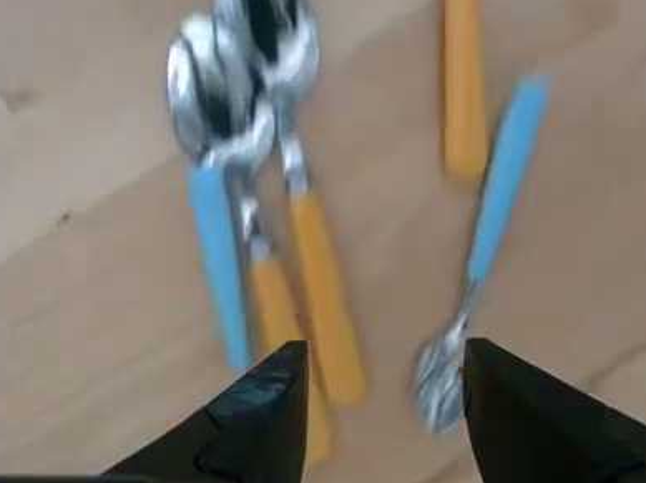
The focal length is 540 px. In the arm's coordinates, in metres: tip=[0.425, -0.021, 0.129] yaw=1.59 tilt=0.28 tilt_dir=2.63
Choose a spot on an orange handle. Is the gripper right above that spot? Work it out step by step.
Orange handle: pixel (334, 344)
Going straight down, the gripper lands at: (312, 286)
Error right in the image ≈ 0.009 m
Error up in the image ≈ -0.026 m
Image right, in the arm's axes = (cos(yaw), sin(yaw)) = (cos(1.59), sin(1.59)) = (-0.019, 1.000)
Image up, in the arm's axes = (-sin(yaw), cos(yaw)) = (-1.000, -0.019)
Move = error right · image right + error up · image up = 0.009 · (-0.019, 1.000) + (-0.026) · (-1.000, -0.019) = (0.026, 0.009) m
Target = tip + move = (0.425, -0.021) + (0.026, 0.009) = (0.451, -0.012) m
Length of the move = √(0.026² + 0.009²) = 0.028 m
Lined up (within 0.02 m)? 0.028 ≥ 0.02, so no
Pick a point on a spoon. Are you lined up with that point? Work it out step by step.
Spoon: pixel (437, 375)
Going straight down, the gripper lands at: (312, 286)
Error right in the image ≈ 0.058 m
Error up in the image ≈ -0.043 m
Image right, in the arm's axes = (cos(yaw), sin(yaw)) = (cos(1.59), sin(1.59)) = (-0.019, 1.000)
Image up, in the arm's axes = (-sin(yaw), cos(yaw)) = (-1.000, -0.019)
Move = error right · image right + error up · image up = 0.058 · (-0.019, 1.000) + (-0.043) · (-1.000, -0.019) = (0.042, 0.059) m
Target = tip + move = (0.425, -0.021) + (0.042, 0.059) = (0.467, 0.038) m
Length of the move = √(0.042² + 0.059²) = 0.072 m
Lined up (within 0.02 m)? 0.072 ≥ 0.02, so no
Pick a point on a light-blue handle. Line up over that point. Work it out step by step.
Light-blue handle: pixel (515, 141)
Going straight down, the gripper lands at: (312, 286)
Error right in the image ≈ 0.089 m
Error up in the image ≈ 0.062 m
Image right, in the arm's axes = (cos(yaw), sin(yaw)) = (cos(1.59), sin(1.59)) = (-0.019, 1.000)
Image up, in the arm's axes = (-sin(yaw), cos(yaw)) = (-1.000, -0.019)
Move = error right · image right + error up · image up = 0.089 · (-0.019, 1.000) + 0.062 · (-1.000, -0.019) = (-0.064, 0.088) m
Target = tip + move = (0.425, -0.021) + (-0.064, 0.088) = (0.361, 0.067) m
Length of the move = √((-0.064)² + 0.088²) = 0.109 m
Lined up already (within 0.02 m)? 0.109 ≥ 0.02, so no
